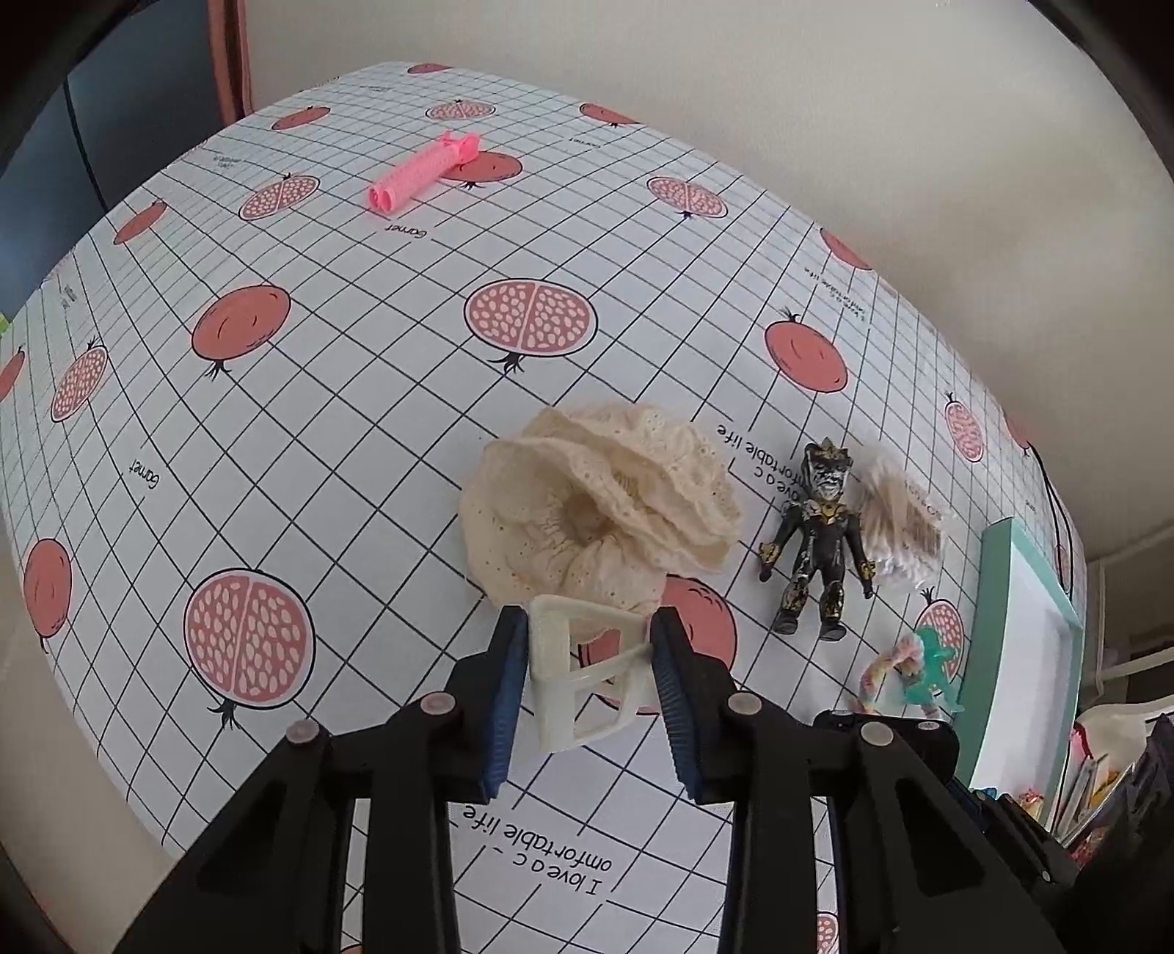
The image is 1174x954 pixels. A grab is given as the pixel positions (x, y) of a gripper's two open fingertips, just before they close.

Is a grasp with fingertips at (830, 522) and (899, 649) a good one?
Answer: No

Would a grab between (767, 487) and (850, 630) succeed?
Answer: Yes

